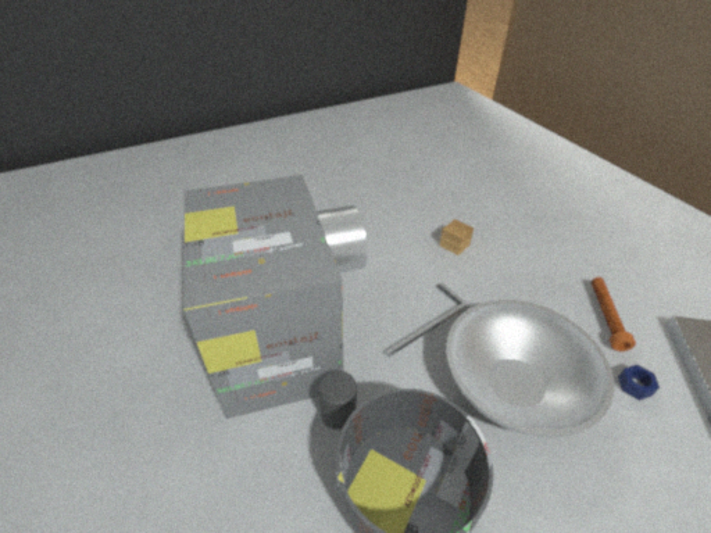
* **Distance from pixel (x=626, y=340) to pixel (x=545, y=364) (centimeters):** 6.2
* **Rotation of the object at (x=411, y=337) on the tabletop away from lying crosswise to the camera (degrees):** 36
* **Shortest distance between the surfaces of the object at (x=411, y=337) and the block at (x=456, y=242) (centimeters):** 4.3
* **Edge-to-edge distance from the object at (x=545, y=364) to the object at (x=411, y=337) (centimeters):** 2.4
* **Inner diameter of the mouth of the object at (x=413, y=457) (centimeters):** 7.1
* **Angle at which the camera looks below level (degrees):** 43
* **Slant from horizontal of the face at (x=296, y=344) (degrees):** 90
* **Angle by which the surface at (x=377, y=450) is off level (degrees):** 0
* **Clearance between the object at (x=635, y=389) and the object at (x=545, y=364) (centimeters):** 2.4
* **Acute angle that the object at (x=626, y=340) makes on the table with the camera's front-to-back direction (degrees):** 6
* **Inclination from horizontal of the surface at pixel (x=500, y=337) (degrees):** 34
